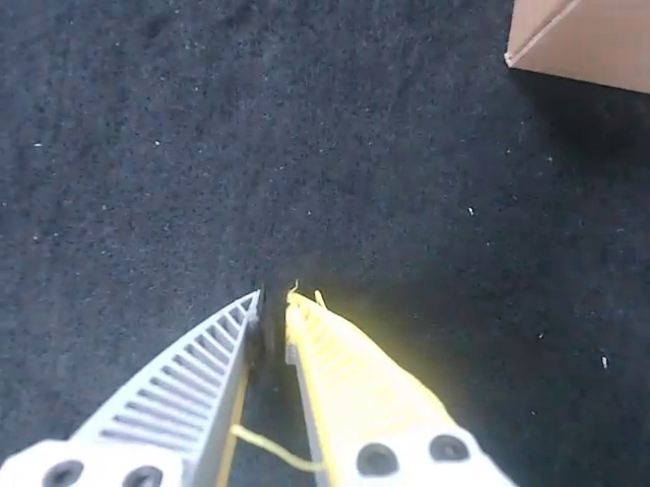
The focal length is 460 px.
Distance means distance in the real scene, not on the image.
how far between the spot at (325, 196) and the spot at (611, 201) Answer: Looks like 0.094 meters.
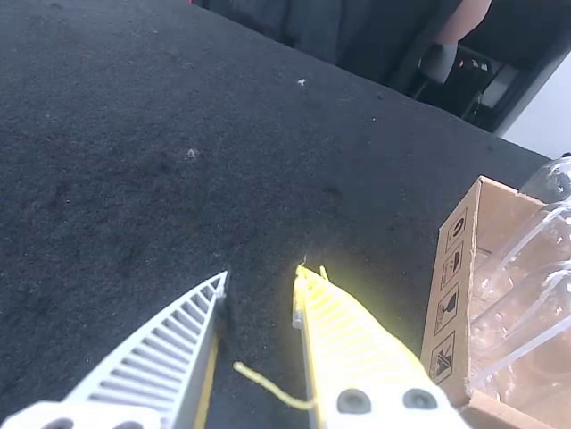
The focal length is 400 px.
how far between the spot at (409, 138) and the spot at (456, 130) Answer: Looks like 0.065 meters.
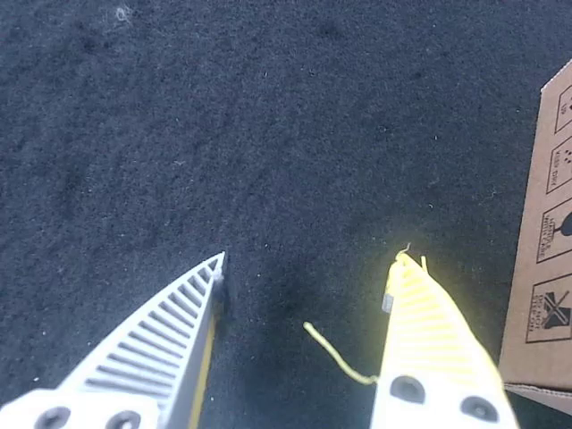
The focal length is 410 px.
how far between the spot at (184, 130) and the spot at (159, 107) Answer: Looks like 0.021 meters.
